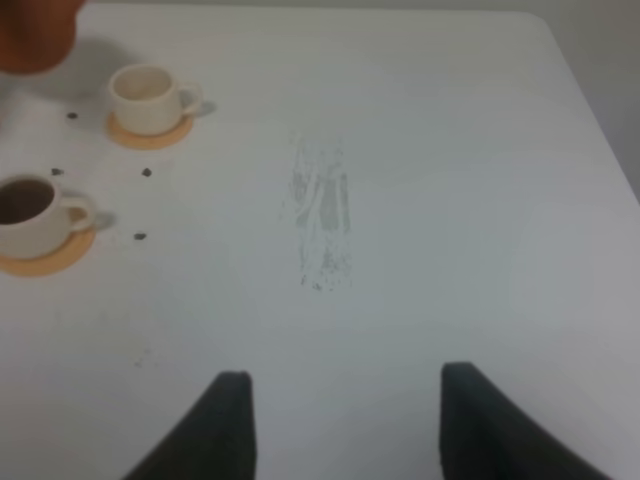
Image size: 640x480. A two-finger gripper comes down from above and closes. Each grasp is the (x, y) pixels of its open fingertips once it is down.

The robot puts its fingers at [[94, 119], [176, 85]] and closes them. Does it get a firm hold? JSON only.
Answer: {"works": true}

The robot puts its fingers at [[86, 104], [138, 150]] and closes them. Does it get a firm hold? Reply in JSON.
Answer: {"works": false, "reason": "slips"}

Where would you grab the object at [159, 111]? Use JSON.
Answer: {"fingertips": [[106, 117], [209, 97]]}

